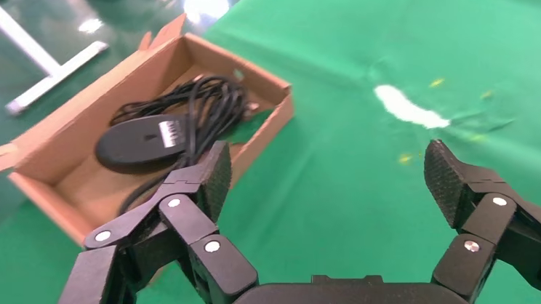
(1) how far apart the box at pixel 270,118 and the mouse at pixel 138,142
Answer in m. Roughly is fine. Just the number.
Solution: 0.14
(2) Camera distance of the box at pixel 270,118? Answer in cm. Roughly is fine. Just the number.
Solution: 34
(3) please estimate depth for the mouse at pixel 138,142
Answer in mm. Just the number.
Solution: 336
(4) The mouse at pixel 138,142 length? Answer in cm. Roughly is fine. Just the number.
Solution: 9
